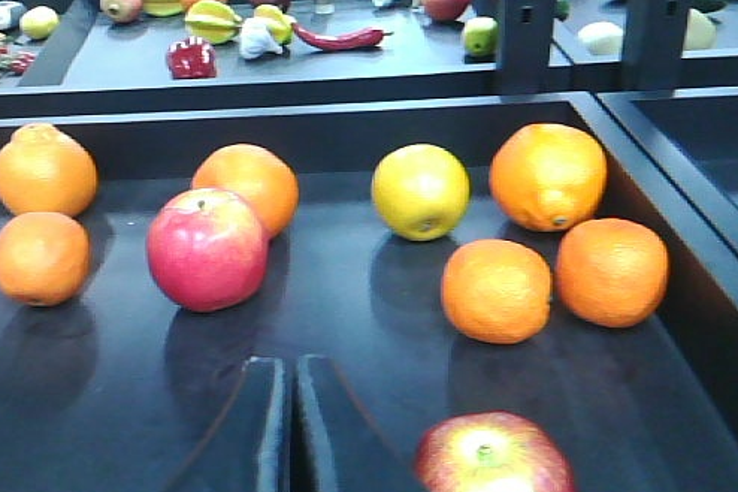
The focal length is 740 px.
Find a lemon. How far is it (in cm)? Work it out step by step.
Pixel: (422, 183)
Opposite edges: (372, 192), (469, 192)
Apparent size = 469 - 372 = 97 px
True size ≈ 8.3 cm
Depth = focal length × true size / apparent size = 740 × 8.3 / 97 = 63.3 cm
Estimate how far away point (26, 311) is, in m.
0.615
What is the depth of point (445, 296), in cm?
52.4
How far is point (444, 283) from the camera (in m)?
0.525
